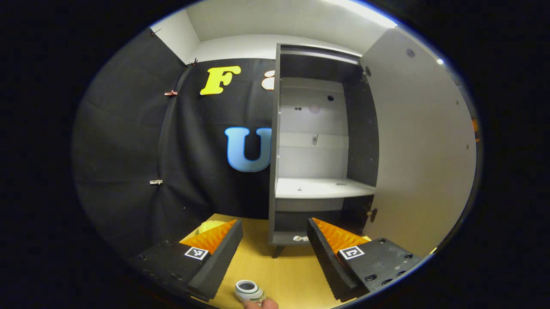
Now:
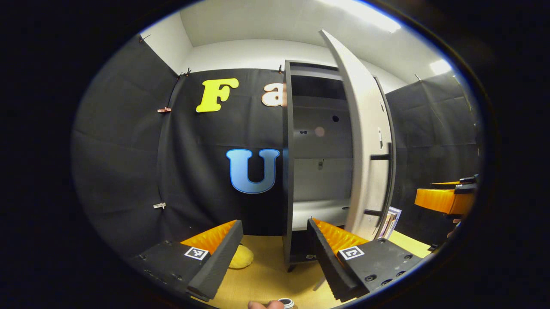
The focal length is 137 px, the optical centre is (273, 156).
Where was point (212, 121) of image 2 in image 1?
[214, 103]
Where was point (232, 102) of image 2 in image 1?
[234, 86]
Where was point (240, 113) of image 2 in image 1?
[241, 96]
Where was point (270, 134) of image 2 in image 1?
[267, 114]
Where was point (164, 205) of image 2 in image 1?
[160, 182]
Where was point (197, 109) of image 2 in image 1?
[201, 92]
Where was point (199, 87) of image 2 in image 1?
[204, 74]
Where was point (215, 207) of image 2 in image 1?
[209, 185]
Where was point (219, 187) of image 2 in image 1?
[216, 164]
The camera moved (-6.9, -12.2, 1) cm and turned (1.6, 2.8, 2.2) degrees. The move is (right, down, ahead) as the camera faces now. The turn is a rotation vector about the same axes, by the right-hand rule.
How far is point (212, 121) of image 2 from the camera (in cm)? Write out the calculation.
In image 1: (214, 103)
Lens distortion: too large to triangulate
Depth by eye: about 80.2 cm
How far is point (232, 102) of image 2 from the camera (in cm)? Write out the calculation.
In image 1: (234, 86)
Lens distortion: too large to triangulate
Depth by eye: about 83.1 cm
